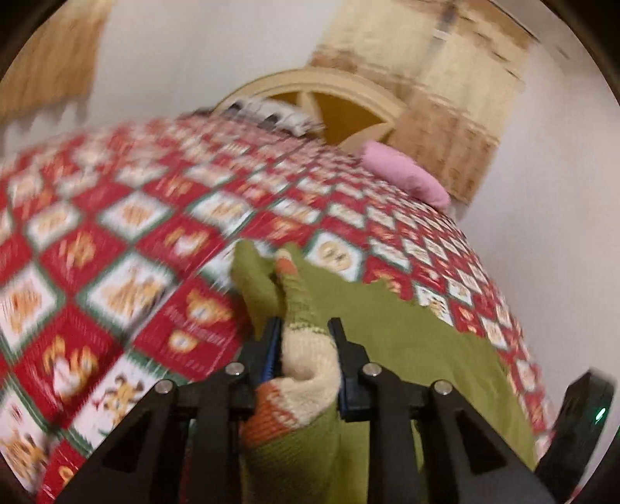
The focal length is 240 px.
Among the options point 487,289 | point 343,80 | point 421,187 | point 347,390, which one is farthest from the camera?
point 343,80

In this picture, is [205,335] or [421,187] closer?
[205,335]

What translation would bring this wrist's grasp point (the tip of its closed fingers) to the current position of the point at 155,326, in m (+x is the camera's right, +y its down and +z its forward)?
(-0.110, 0.012, 0.019)

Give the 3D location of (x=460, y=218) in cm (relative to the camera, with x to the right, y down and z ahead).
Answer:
(113.0, -32.3, 141.6)

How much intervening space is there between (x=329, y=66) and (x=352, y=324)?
156.6 cm

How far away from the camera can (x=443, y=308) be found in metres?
0.325

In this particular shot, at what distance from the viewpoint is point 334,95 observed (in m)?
1.189

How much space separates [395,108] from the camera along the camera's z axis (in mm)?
1151

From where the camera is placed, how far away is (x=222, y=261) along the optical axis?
0.746 feet

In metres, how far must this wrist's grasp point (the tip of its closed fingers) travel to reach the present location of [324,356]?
0.049

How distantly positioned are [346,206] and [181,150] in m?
0.401

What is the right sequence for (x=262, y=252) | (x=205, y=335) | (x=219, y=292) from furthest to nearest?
(x=262, y=252), (x=219, y=292), (x=205, y=335)

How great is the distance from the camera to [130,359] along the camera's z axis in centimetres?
12.0

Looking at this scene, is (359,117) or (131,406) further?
(359,117)

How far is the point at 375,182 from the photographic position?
0.883 m

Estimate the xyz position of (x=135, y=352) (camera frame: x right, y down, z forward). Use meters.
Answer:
(-0.116, 0.062, 0.126)

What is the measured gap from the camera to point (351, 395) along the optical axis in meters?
0.068

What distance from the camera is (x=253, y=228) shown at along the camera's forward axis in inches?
11.75

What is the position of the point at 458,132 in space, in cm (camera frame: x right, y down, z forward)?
(99.3, -83.9, 110.1)

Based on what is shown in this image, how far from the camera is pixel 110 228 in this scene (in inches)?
7.87

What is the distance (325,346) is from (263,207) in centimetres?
30.3

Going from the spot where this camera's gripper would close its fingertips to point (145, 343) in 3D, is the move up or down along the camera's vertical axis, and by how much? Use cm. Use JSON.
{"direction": "down", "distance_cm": 2.2}

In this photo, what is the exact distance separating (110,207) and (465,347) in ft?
1.646

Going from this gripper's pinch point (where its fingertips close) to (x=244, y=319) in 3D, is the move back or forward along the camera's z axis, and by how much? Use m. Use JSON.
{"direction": "forward", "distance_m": 0.060}

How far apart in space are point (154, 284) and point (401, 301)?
0.893ft

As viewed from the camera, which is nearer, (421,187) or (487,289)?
(487,289)

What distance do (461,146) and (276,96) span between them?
1.244 m
